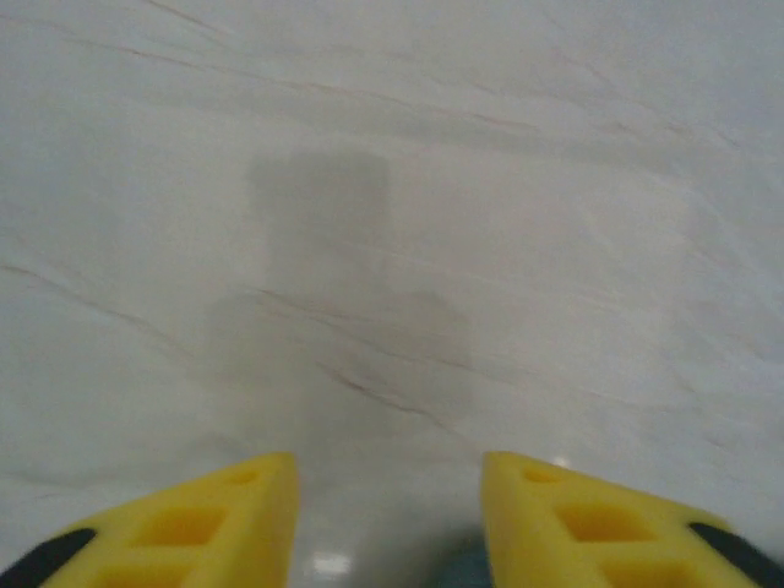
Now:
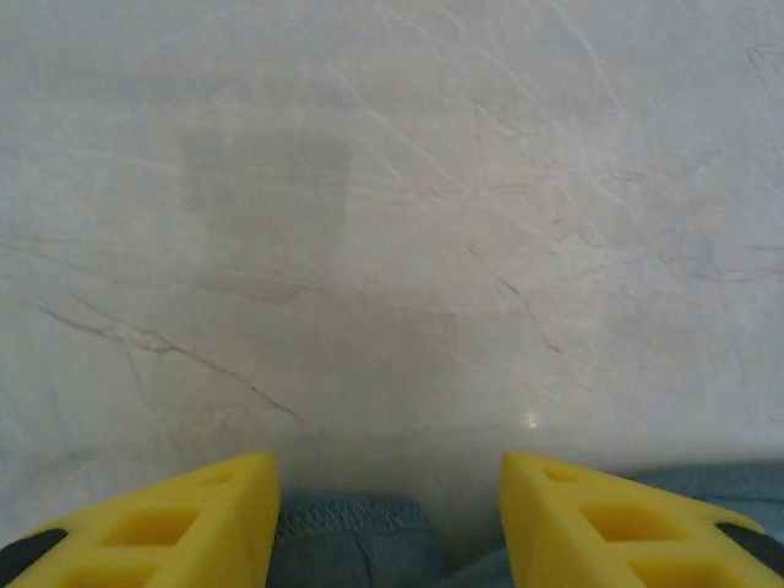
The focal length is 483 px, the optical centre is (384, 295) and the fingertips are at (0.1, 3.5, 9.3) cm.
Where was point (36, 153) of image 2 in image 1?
[352, 251]
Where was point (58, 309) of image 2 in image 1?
[340, 370]
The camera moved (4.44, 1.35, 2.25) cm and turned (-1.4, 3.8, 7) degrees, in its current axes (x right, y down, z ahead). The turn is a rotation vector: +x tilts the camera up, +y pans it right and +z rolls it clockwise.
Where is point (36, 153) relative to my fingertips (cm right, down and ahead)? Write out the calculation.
Match in image 1: (352, 251)
Lens distortion: small
Without the rotation = (352, 251) rotated by (1.4, -3.8, -7) degrees = (314, 245)
Parallax in x = 314 - 36 = 278 px
Pixels from centre = 314 - 384 = -70 px
Depth = (focal length * move right - pixels from centre * move ahead) / parallax = (483 * 4.44 - (-70) * 2.25) / 278 = (2144.52 - (-157.5)) / 278 = 2302.02 / 278 = 8.3 cm
Right of the camera ~ -6.1 cm
Down from the camera ~ -2.5 cm
From the fingertips = (right, down, depth) - fingertips = (-6.1, -2.5, 8.3) - (0.1, 3.5, 9.3) = (-6.2, -6.0, -1.0) cm
Between the fingers? no
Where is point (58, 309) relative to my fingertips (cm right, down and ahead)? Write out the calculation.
Match in image 1: (340, 370)
Lens distortion: small
Without the rotation = (340, 370) rotated by (1.4, -3.8, -7) degrees = (317, 365)
Parallax in x = 317 - 58 = 259 px
Pixels from centre = 317 - 384 = -67 px
Depth = (focal length * move right - pixels from centre * move ahead) / parallax = (483 * 4.44 - (-67) * 2.25) / 259 = (2144.52 - (-150.75)) / 259 = 2295.27 / 259 = 8.9 cm
Right of the camera = (x - centre x) * depth / focal length = (58 - 384) * 8.9 / 483 = -6.0 cm
Down from the camera = (y - centre y) * depth / focal length = (309 - 295) * 8.9 / 483 = 0.3 cm
From the fingertips = (right, down, depth) - fingertips = (-6.0, 0.3, 8.9) - (0.1, 3.5, 9.3) = (-6.1, -3.2, -0.4) cm
Between the fingers? no
